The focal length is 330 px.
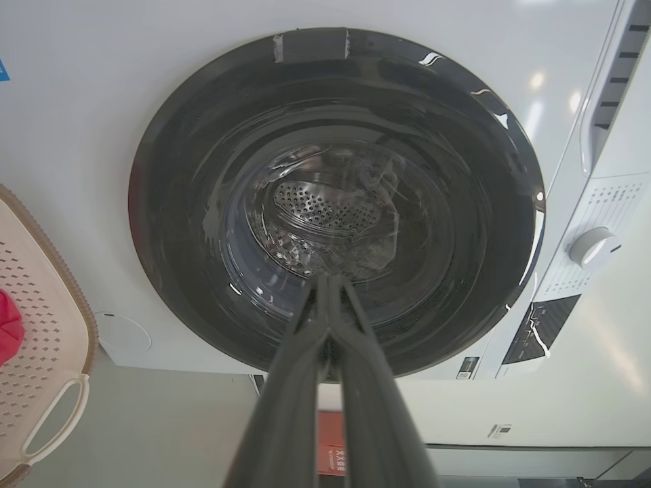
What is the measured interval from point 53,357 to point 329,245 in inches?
16.03

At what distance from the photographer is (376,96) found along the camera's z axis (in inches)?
12.67

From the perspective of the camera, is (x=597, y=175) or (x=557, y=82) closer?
(x=557, y=82)

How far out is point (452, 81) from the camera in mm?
305

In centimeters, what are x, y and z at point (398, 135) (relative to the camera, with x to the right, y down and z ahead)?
(7.6, -11.5, 35.4)

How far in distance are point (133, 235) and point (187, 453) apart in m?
0.803

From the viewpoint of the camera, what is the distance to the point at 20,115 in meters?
0.376

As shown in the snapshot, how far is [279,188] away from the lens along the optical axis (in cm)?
42.7

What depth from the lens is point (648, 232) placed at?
47.9 cm

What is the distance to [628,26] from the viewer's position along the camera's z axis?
0.299 metres

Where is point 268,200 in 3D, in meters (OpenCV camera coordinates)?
(-0.076, -0.056, 0.439)

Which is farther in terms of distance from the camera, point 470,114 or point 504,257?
point 504,257

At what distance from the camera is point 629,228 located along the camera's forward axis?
479 mm

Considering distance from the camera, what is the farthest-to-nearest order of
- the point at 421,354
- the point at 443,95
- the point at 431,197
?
1. the point at 421,354
2. the point at 431,197
3. the point at 443,95

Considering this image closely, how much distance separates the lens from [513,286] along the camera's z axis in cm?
43.5

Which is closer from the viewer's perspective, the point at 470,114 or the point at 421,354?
the point at 470,114

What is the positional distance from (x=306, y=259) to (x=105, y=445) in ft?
1.946

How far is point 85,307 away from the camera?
0.432 metres

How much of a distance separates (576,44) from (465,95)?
12.2cm

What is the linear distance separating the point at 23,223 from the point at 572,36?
596mm

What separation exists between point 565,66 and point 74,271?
2.236 feet

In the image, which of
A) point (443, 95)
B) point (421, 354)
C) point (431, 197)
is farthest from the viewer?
point (421, 354)

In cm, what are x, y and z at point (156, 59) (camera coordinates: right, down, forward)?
(-17.1, -18.6, 33.8)
